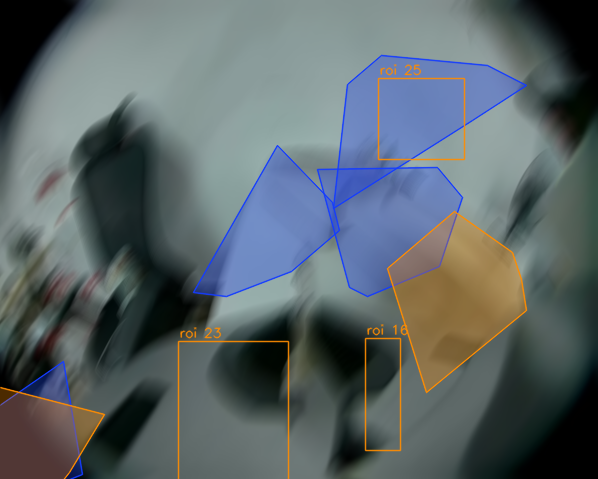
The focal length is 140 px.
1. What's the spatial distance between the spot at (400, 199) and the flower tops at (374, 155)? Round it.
about 11in
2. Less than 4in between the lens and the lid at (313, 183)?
no
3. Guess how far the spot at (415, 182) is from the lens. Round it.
about 17in
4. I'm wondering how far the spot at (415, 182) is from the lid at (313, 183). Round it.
about 21in
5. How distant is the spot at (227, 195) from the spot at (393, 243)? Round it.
about 22in
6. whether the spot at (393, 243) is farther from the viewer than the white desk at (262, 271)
no
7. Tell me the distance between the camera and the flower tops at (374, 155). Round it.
about 16in
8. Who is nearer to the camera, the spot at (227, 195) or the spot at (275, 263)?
the spot at (275, 263)
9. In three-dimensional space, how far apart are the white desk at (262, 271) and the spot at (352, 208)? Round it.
about 5in
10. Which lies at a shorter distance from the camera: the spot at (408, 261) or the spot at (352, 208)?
the spot at (408, 261)
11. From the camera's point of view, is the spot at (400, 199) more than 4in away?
yes
